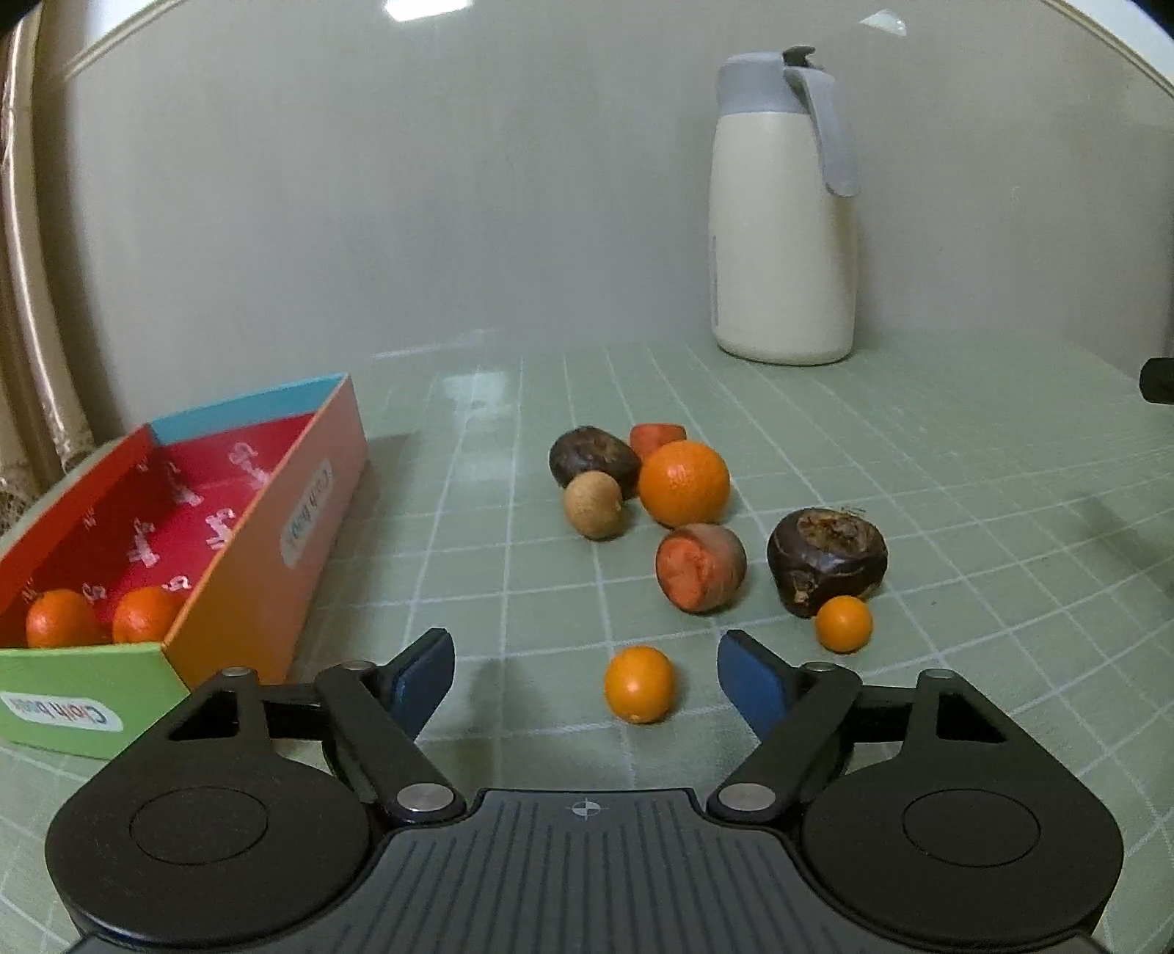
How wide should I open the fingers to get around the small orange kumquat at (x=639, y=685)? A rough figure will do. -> 0.02 m
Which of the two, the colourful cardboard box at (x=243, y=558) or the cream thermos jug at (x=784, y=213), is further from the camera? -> the cream thermos jug
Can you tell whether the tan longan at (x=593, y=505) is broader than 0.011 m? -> yes
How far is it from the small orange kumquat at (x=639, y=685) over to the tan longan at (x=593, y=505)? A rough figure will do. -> 0.09 m
